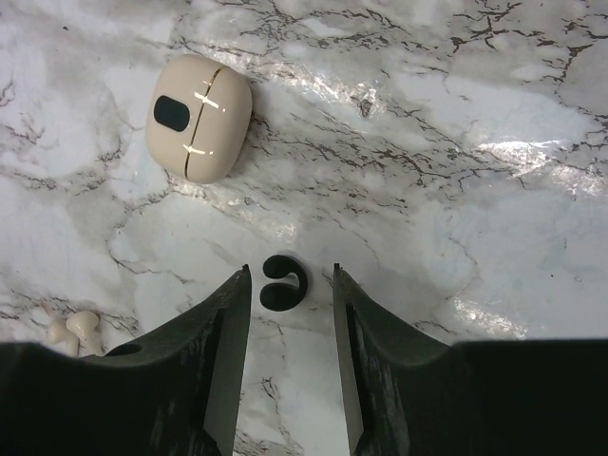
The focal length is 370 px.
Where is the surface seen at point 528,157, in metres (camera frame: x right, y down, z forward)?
(0.089, -0.029, 0.147)

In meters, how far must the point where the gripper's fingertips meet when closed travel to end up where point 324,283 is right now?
0.036

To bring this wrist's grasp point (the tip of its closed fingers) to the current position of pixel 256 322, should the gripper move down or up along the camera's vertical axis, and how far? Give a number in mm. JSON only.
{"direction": "down", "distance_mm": 29}

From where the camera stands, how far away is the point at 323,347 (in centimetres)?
18.9

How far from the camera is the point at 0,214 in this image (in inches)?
9.12

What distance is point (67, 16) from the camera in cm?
19.1

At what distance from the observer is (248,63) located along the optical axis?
0.171 meters

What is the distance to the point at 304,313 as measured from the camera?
0.188m

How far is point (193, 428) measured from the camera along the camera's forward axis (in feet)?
0.243

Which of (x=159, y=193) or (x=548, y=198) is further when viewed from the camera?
(x=159, y=193)

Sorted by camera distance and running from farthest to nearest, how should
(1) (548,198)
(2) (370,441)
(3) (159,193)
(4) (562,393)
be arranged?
(3) (159,193) > (1) (548,198) > (2) (370,441) > (4) (562,393)

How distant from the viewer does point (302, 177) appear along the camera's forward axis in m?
0.174

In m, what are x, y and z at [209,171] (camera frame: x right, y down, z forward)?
(-0.043, -0.026, 0.166)

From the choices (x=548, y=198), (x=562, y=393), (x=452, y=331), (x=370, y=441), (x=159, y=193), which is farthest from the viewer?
(x=159, y=193)

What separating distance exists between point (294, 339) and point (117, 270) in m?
0.111

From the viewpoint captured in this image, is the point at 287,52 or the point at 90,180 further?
the point at 90,180

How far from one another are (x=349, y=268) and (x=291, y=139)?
66 millimetres

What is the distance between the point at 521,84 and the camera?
143mm

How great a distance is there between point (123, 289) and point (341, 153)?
0.149m

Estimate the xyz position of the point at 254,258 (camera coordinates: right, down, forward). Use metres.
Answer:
(-0.027, 0.015, 0.189)

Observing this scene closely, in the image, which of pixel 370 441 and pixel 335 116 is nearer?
pixel 370 441

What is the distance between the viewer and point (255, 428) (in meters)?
0.210

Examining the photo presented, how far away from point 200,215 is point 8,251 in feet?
0.476

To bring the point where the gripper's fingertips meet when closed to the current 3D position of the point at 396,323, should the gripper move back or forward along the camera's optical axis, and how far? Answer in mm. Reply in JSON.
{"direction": "back", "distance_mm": 58}

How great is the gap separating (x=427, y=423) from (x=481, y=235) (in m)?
0.130

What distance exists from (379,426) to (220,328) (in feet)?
0.158

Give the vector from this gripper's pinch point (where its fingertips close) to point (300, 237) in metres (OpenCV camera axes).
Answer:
(0.003, -0.016, 0.031)
